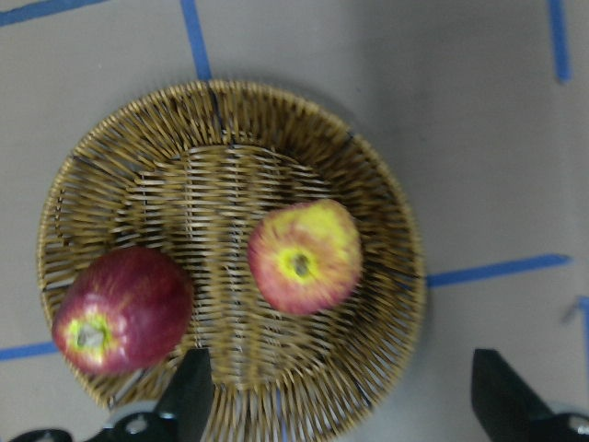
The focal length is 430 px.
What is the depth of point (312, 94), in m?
0.288
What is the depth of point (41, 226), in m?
0.261
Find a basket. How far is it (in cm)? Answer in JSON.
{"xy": [179, 174], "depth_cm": 29.2}
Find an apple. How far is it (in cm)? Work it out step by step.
Position in the image: (304, 248)
Edges: (252, 274), (360, 241)
Span in pixels = √((360 − 252)² + (274 − 241)²) = 113 px
Actual span ≈ 6.4 cm
Distance from the camera = focal length × actual span / span in pixels = 430 × 6.4 / 113 = 24.4 cm
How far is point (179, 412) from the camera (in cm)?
11.4
